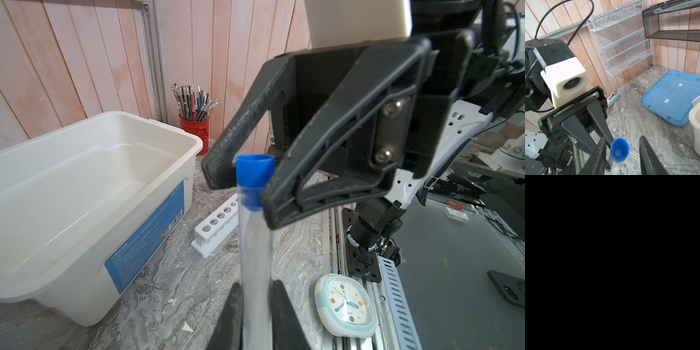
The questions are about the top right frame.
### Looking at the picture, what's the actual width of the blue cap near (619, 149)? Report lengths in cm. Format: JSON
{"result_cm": 1.6}

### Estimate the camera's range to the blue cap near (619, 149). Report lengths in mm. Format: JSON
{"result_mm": 81}

